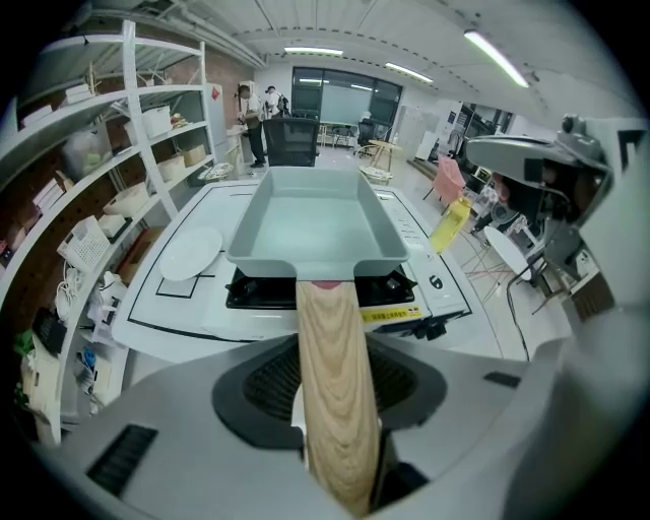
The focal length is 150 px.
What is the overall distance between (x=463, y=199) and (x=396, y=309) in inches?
10.37

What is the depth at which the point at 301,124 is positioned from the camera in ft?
3.437

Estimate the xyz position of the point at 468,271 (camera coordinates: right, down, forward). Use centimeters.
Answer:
(166.7, 14.5, 143.8)

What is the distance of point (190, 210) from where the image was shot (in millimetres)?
376

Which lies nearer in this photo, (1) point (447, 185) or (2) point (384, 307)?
(2) point (384, 307)

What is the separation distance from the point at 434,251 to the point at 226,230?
437 mm

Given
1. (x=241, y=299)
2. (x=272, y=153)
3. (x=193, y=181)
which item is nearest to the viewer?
(x=241, y=299)

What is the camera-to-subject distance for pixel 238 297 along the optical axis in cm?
15.1

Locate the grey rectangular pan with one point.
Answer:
(316,233)

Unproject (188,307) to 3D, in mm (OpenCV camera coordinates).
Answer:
(-241, 83, 206)

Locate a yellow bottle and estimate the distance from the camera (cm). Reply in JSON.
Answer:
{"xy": [449, 224], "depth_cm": 26.4}

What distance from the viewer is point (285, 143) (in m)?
1.189

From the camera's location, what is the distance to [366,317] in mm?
158

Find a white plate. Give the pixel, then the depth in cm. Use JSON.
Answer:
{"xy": [190, 253], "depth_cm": 27.4}

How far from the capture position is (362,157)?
396.3 cm

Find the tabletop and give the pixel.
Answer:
(174, 316)

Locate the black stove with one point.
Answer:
(256, 291)

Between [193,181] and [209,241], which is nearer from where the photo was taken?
[209,241]

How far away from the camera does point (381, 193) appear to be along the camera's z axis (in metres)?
0.549

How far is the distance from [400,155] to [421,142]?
90.8 cm

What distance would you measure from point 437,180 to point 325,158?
103.69 inches

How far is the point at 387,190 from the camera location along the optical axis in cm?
57.9
